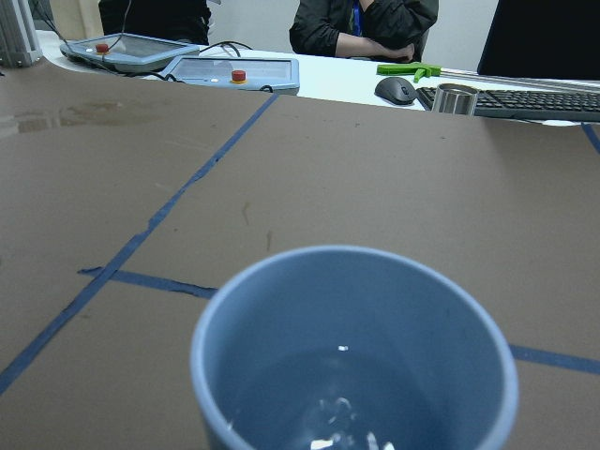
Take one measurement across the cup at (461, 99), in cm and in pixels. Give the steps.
Actual span: about 5.5 cm
Edges: (435, 96), (476, 101)
Apparent span = sqrt((476 - 435)^2 + (101 - 96)^2) = 41 px
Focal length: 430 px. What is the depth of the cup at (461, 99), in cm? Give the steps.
Depth = focal length * actual span / apparent span = 430 * 5.5 / 41 = 57.7 cm
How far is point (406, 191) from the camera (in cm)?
39.3
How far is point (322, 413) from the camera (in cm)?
19.6
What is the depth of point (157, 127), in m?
0.496
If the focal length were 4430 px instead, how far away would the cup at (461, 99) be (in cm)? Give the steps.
Depth = focal length * actual span / apparent span = 4430 * 5.5 / 41 = 594.3 cm
